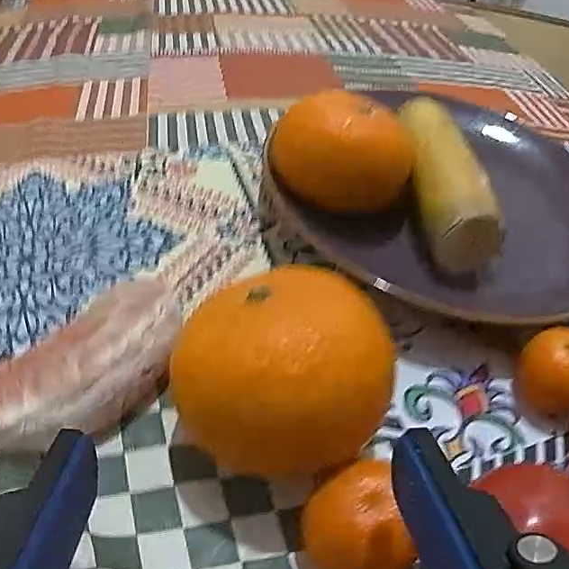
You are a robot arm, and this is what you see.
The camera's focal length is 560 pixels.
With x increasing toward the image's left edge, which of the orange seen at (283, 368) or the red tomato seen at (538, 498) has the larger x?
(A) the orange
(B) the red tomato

A

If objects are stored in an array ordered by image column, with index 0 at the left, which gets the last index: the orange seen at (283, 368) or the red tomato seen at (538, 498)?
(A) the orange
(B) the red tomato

B

